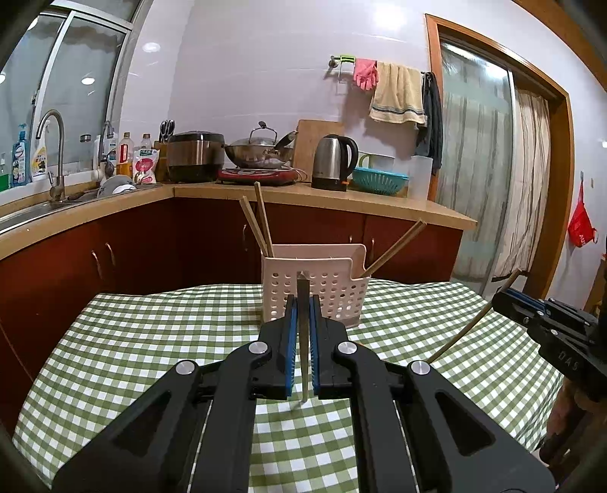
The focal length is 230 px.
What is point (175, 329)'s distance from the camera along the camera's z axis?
35.2cm

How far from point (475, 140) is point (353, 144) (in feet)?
3.865

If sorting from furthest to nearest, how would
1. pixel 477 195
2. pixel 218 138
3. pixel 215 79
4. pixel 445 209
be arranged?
pixel 477 195
pixel 215 79
pixel 218 138
pixel 445 209

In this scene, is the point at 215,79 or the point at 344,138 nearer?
the point at 344,138

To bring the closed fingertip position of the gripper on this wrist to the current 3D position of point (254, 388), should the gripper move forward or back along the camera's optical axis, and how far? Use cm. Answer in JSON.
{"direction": "back", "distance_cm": 6.6}

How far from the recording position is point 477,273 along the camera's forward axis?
1.491 m

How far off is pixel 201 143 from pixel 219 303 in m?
0.757

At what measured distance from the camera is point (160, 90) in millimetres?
1085

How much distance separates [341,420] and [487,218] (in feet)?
5.947

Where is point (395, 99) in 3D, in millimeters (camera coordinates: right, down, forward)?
(477, -757, 972)

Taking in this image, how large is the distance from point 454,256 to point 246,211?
756mm

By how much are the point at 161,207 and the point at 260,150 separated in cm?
44.8

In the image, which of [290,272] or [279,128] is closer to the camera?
[290,272]

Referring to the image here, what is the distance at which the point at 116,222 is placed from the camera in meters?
0.530

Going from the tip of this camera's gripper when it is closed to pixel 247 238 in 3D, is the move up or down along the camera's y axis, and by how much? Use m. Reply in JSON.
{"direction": "up", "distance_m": 0.057}

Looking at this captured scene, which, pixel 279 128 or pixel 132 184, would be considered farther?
pixel 279 128

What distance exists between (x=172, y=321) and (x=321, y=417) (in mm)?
311

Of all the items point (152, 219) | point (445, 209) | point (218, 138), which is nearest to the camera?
point (152, 219)

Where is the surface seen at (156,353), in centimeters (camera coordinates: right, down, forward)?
(-23.3, 17.1, 28.6)

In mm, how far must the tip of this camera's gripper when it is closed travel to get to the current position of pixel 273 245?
257

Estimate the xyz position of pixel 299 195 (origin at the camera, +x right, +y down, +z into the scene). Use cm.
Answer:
(-1.5, -15.6, 72.6)

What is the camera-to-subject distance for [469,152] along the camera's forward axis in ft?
4.146

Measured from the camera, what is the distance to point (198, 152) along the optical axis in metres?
0.885

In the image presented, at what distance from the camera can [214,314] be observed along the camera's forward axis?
414mm

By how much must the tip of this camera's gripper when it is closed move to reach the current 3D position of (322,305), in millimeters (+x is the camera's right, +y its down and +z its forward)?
(31, 65, 248)

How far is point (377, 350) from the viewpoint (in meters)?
0.355

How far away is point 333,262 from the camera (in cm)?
35.1
